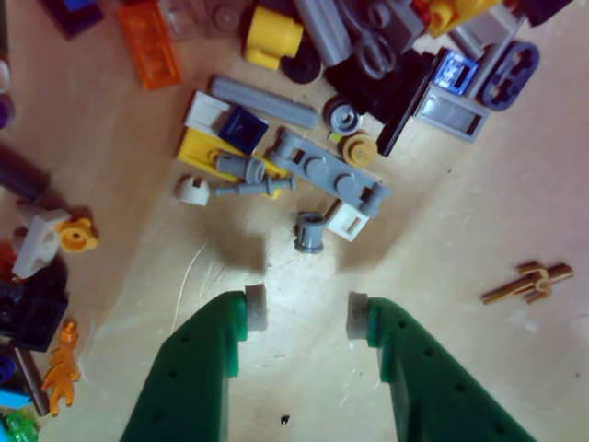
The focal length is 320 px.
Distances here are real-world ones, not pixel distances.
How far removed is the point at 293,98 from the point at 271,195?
20 millimetres

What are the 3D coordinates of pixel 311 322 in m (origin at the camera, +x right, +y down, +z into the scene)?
(0.005, 0.024, 0.080)

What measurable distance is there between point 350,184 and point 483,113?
0.030 metres

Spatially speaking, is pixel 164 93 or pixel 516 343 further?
pixel 516 343

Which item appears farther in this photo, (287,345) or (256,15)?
(287,345)

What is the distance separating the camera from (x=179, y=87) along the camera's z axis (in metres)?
0.061

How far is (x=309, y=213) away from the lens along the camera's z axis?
70 mm

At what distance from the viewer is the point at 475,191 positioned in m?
0.071

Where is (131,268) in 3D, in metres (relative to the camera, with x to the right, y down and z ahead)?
(-0.036, 0.010, 0.072)

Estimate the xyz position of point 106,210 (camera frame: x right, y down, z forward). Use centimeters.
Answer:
(-3.9, -0.3, 6.8)

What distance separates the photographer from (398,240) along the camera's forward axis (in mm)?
74

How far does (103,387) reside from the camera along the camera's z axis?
8.3 centimetres

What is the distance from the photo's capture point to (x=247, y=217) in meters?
0.070

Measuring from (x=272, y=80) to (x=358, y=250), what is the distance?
0.133 ft

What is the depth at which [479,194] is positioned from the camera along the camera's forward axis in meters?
0.071

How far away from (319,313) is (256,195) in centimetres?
3.3

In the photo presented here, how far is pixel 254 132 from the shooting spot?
62 mm

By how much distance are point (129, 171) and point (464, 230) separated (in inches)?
2.92

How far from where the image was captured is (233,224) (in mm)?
70

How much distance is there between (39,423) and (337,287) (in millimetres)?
89

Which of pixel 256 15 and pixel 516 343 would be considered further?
pixel 516 343
